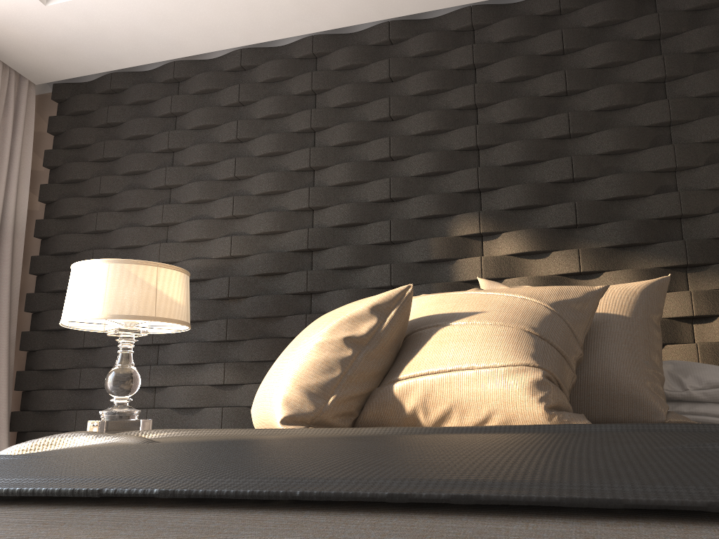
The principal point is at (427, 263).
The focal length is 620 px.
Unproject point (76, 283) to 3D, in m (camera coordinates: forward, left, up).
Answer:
(2.28, 1.30, -0.07)

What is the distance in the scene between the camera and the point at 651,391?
165 centimetres

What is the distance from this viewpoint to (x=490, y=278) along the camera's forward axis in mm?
2568

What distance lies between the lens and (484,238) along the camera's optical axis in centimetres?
265

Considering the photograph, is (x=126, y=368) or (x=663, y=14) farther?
(x=663, y=14)

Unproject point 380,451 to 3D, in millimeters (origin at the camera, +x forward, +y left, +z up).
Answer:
(828, 64, -252)

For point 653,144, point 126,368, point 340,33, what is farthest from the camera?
point 340,33

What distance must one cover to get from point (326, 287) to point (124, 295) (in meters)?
0.84

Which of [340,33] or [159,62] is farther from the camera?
[159,62]

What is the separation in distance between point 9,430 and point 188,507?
308 cm

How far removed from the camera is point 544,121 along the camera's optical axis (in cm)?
267

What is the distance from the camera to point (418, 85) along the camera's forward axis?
2.85m

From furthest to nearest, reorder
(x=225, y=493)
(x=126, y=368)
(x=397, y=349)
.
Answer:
(x=126, y=368) > (x=397, y=349) > (x=225, y=493)

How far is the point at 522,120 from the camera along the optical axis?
2696 mm

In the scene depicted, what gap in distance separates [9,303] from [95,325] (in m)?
0.96

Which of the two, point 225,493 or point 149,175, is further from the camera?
point 149,175

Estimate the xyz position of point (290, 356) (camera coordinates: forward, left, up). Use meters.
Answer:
(1.57, 0.35, -0.24)

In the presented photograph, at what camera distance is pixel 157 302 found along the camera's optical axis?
7.57 feet

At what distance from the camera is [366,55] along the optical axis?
297cm

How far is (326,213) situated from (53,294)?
5.09 ft

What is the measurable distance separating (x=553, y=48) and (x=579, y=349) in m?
1.63

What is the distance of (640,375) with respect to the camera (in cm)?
167

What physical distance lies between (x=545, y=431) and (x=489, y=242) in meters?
1.60
